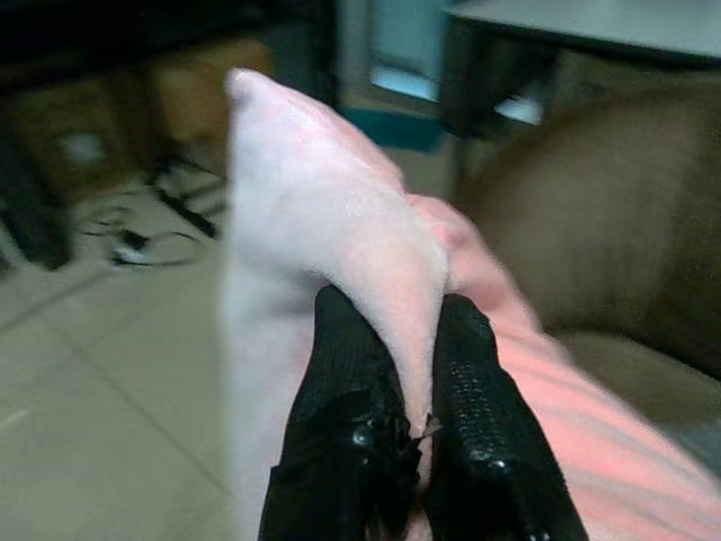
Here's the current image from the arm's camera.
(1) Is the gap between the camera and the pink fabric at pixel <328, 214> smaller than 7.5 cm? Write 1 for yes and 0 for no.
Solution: 0
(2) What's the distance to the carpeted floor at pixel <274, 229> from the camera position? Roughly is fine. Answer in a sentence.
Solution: I can't spot any carpeted floor.
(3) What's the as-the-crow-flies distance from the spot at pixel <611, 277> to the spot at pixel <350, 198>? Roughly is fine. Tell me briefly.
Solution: Around 64 cm, point to point.
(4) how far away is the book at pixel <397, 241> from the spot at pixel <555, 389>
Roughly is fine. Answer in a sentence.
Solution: I can't spot any book.
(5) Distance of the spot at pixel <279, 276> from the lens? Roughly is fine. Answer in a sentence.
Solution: The depth is 11 cm.
